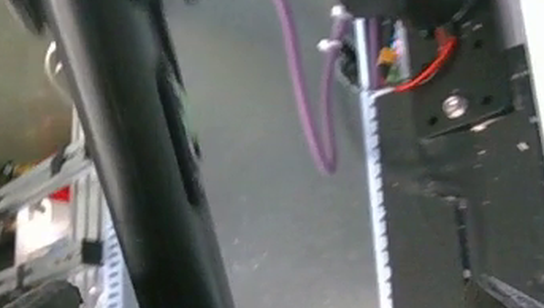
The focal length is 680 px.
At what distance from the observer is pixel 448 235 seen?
441 millimetres

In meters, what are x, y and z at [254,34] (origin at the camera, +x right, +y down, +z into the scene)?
(-0.016, -0.110, 0.644)

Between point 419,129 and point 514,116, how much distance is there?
0.223ft

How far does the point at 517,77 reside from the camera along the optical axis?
433 mm

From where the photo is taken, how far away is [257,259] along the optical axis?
1.879 feet

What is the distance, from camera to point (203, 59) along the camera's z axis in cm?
69.9

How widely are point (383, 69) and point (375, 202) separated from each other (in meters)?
0.100

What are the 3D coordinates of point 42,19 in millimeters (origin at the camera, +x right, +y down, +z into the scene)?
(-31, -18, 95)

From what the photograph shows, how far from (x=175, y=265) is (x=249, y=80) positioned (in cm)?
54.3

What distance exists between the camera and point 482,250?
1.382 ft

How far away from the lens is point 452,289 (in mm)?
429

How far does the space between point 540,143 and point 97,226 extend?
52.8 centimetres

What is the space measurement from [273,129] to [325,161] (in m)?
0.073

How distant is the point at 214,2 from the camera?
704 millimetres

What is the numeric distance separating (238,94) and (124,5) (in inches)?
21.76

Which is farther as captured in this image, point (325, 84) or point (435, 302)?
point (325, 84)

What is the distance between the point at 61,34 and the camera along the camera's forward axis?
0.295ft

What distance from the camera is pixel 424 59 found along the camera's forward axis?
0.478 m

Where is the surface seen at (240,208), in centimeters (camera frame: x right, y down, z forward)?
(-2.8, 4.9, 60.5)
